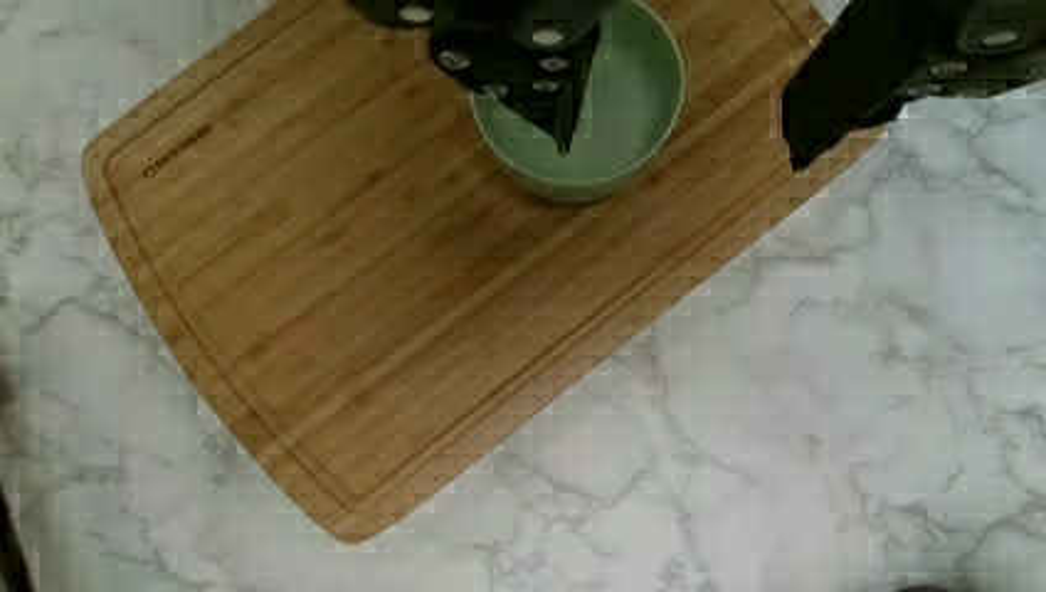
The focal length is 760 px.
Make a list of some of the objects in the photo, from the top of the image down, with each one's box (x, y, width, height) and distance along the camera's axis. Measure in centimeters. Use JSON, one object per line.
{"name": "wooden cutting board", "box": [84, 0, 792, 543], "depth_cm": 45.4}
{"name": "green bowl", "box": [471, 0, 212, 202], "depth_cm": 43.2}

